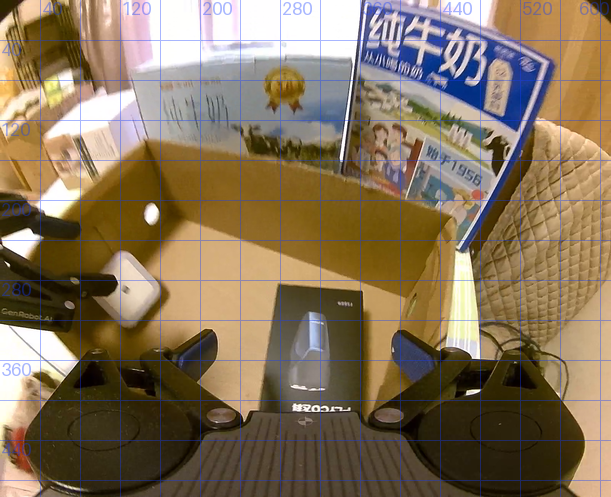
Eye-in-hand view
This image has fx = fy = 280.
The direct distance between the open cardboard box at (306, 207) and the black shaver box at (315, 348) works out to 5.0 in.
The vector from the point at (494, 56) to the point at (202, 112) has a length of 13.1 in.
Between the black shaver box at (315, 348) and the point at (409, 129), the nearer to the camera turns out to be the black shaver box at (315, 348).
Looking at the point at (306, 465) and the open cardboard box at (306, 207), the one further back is the open cardboard box at (306, 207).
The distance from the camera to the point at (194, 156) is 10.3 in.
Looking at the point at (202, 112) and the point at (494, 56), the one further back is the point at (202, 112).
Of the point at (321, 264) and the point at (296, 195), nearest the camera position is the point at (296, 195).
